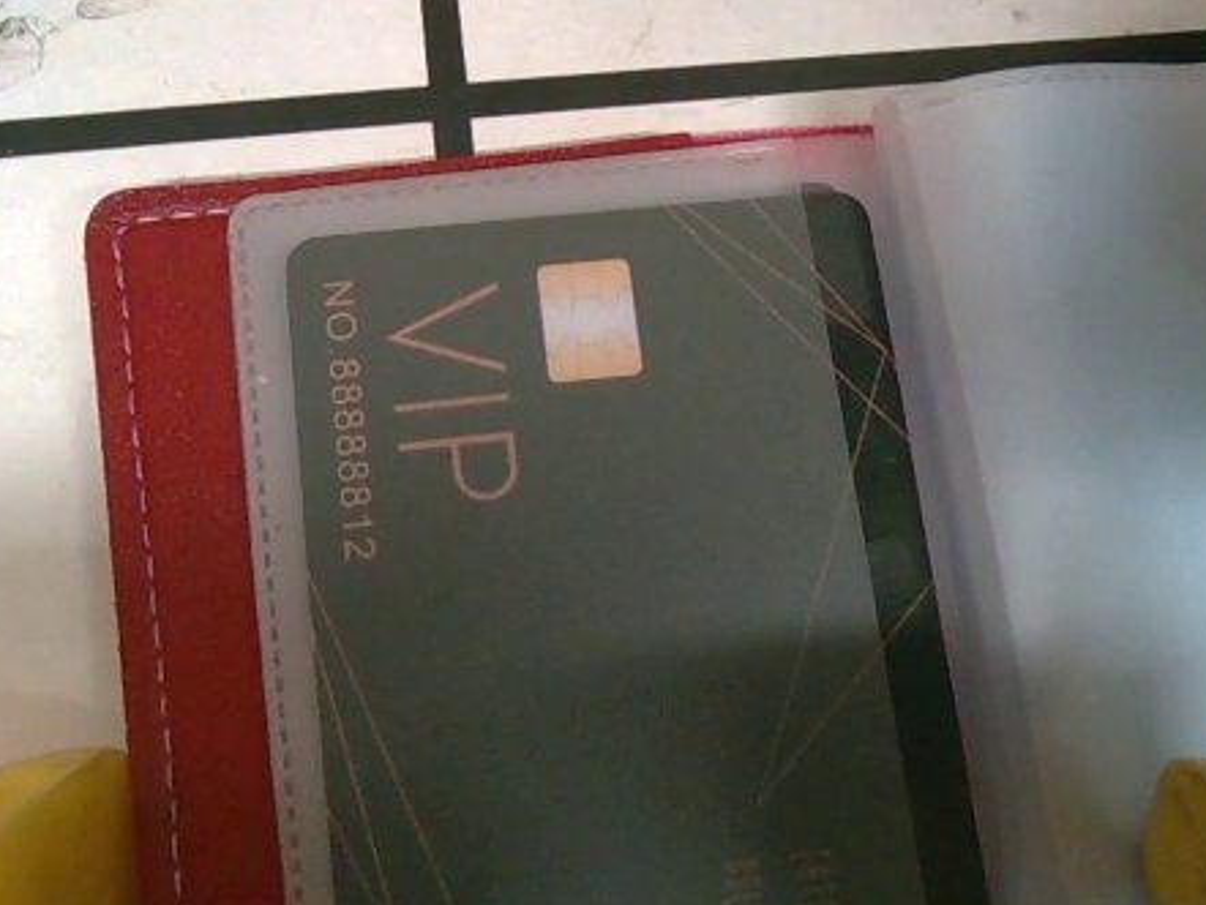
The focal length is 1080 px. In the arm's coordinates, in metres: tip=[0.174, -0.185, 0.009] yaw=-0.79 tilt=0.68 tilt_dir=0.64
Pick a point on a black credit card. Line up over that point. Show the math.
Black credit card: at (648, 778)
Where the gripper would land: (644, 810)
Offset right in the image: about 0.000 m
Offset up in the image: about 0.003 m
Image right, in the arm's axes = (cos(yaw), sin(yaw)) = (cos(-0.79), sin(-0.79)) = (0.704, -0.710)
Image up, in the arm's axes = (-sin(yaw), cos(yaw)) = (0.710, 0.704)
Move = offset right * image right + offset up * image up = 0.000 * (0.704, -0.710) + 0.003 * (0.710, 0.704) = (0.002, 0.002) m
New position = tip + move = (0.174, -0.185) + (0.002, 0.002) = (0.176, -0.183) m
Distance to move = sqrt(0.002^2 + 0.002^2) = 0.003 m
Lined up before moving (within 0.02 m)? 0.003 < 0.02, so yes
